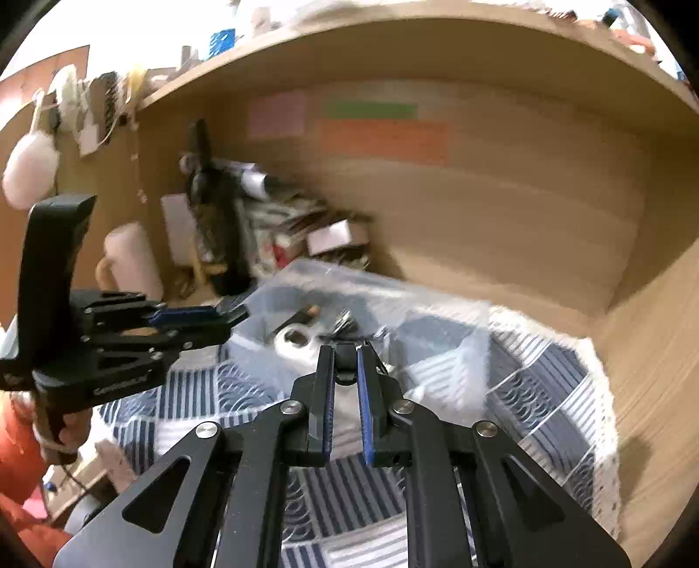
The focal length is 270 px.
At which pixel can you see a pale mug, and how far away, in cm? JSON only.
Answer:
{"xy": [130, 261], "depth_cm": 33.7}

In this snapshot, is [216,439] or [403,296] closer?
[216,439]

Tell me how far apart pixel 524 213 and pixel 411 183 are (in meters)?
0.172

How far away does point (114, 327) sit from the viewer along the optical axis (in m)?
0.150

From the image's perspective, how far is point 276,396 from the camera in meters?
0.266

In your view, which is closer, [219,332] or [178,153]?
[219,332]

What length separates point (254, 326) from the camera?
12.67 inches

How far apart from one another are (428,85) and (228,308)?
0.437m

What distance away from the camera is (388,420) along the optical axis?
3.07 inches

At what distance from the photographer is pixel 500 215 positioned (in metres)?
0.322

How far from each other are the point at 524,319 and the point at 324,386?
351 millimetres

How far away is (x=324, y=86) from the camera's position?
34.3cm

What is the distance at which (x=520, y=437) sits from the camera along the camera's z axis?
8.04 inches

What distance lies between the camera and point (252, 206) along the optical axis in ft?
1.315

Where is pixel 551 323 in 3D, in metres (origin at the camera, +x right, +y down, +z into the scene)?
(0.341, 0.053, 0.341)

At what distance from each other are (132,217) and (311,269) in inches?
13.78

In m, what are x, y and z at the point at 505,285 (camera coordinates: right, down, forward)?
(0.252, -0.007, 0.365)

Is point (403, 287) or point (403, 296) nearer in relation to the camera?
point (403, 287)
